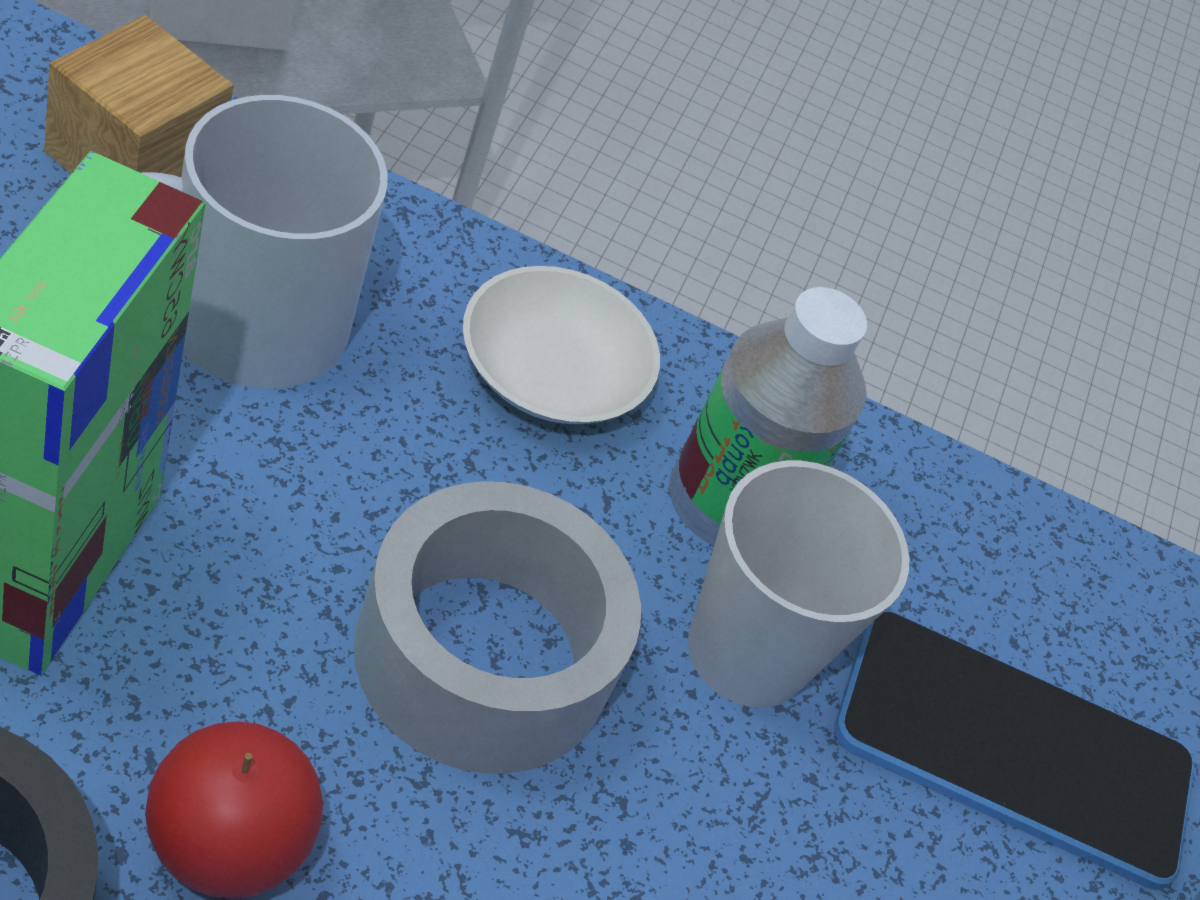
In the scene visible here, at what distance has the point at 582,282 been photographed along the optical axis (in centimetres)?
87.7

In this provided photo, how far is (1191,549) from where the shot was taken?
216.2cm

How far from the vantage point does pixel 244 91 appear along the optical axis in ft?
5.764

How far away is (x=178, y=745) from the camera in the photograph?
65.8 centimetres

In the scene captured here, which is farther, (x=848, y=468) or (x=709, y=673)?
(x=848, y=468)

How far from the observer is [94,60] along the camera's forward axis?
0.830 meters

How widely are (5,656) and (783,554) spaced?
30.9 cm

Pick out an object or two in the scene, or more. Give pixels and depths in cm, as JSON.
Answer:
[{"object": "block", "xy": [129, 99], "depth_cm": 82.1}, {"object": "bowl", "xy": [561, 344], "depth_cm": 87.2}]

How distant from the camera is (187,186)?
29.79 inches

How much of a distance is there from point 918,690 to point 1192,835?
0.131 m

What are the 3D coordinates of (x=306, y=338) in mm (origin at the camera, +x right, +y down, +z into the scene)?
(-123, -47, 798)

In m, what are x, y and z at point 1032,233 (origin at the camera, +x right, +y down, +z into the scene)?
(0.550, -0.275, 2.429)

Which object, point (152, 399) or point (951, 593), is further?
point (951, 593)

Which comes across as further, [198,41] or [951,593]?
[198,41]

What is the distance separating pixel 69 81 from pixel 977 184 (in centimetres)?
179.6

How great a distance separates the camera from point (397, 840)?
705mm

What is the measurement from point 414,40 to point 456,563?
118.4 centimetres

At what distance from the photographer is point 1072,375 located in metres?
2.286
